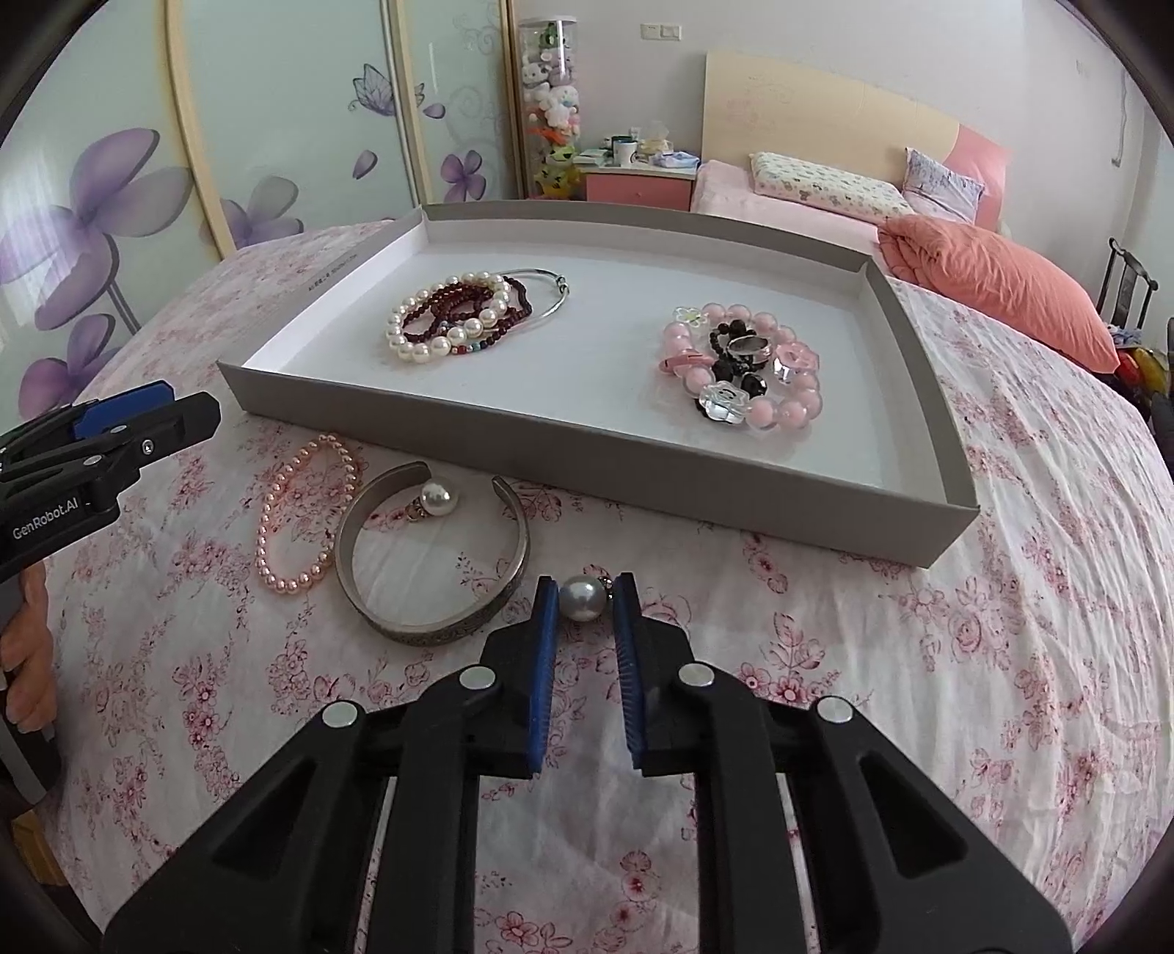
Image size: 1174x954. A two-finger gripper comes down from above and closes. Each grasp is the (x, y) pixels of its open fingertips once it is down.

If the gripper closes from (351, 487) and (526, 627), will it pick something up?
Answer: Yes

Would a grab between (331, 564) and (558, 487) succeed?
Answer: No

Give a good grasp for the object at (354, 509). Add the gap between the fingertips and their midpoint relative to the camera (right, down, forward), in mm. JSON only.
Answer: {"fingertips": [[345, 498], [533, 614]], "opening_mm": 86, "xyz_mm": [-52, 24, 138]}

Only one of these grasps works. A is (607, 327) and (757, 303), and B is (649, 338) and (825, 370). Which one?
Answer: B

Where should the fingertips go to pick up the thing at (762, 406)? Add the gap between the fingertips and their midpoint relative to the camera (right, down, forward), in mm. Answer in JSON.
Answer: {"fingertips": [[647, 338], [831, 401]], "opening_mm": 88, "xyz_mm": [67, -48, 188]}

